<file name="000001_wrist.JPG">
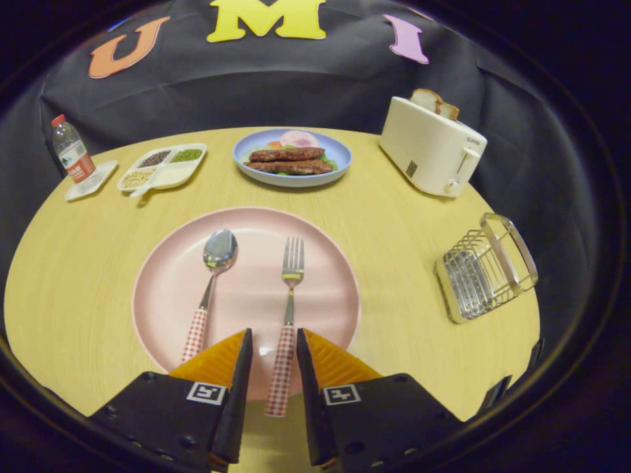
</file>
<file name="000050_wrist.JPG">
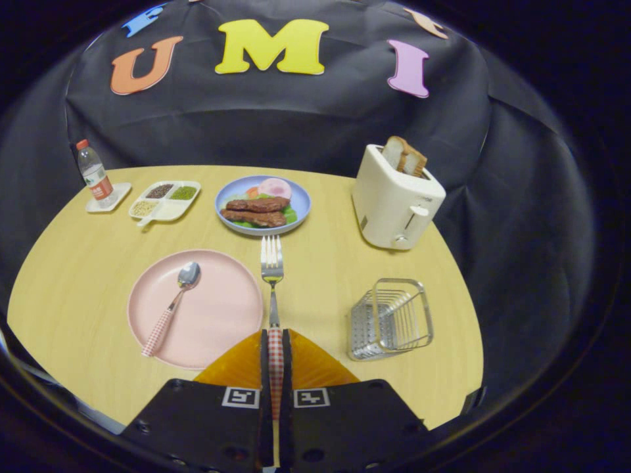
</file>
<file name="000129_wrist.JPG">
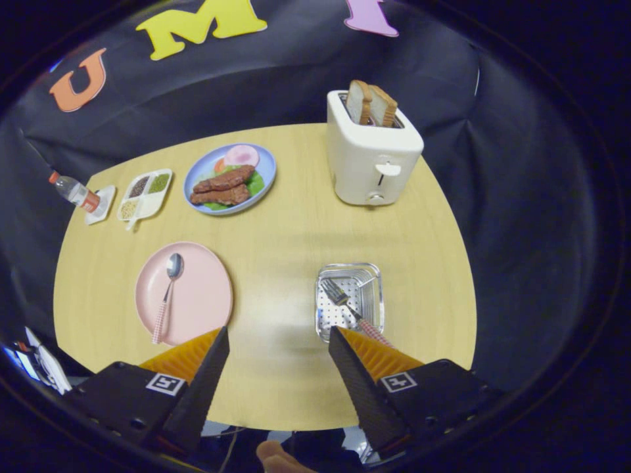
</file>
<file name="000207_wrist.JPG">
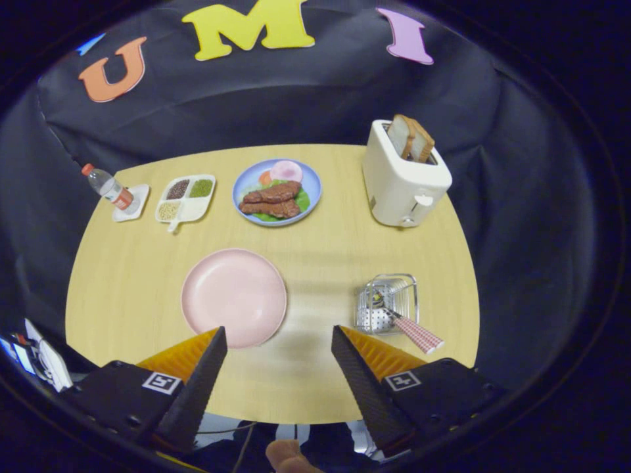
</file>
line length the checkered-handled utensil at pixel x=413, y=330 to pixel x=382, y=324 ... 12 centimetres
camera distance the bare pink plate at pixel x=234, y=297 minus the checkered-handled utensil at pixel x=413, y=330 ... 14 centimetres
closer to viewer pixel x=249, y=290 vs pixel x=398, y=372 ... Pixel x=398, y=372
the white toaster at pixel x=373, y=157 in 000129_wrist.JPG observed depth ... 27 centimetres
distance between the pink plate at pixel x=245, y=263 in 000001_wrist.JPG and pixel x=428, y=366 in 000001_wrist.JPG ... 24 centimetres
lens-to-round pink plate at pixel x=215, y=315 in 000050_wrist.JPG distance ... 26 centimetres
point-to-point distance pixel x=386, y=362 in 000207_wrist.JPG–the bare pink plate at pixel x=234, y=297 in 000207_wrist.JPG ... 34 centimetres
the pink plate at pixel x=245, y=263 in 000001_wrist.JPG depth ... 20 centimetres
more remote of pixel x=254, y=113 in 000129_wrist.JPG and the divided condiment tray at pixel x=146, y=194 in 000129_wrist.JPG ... Pixel x=254, y=113 in 000129_wrist.JPG
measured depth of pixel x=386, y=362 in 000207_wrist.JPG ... 9 centimetres
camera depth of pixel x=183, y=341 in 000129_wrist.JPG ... 26 centimetres
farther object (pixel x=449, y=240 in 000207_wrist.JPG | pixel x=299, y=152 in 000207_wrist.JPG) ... Pixel x=299, y=152 in 000207_wrist.JPG
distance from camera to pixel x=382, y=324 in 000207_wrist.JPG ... 34 centimetres
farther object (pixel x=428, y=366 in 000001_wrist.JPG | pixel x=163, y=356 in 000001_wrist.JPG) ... Pixel x=428, y=366 in 000001_wrist.JPG
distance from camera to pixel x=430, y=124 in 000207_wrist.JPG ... 60 centimetres
